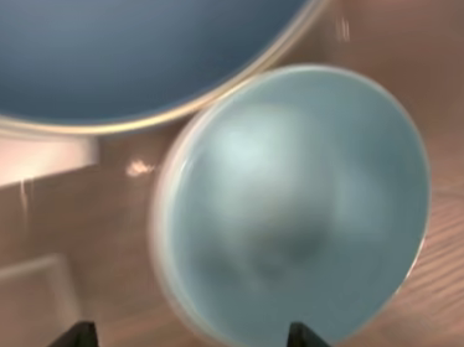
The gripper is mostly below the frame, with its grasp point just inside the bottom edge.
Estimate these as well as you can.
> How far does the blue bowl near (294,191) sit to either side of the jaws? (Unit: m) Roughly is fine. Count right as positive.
+0.05
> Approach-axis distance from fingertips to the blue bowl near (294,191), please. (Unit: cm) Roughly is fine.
11
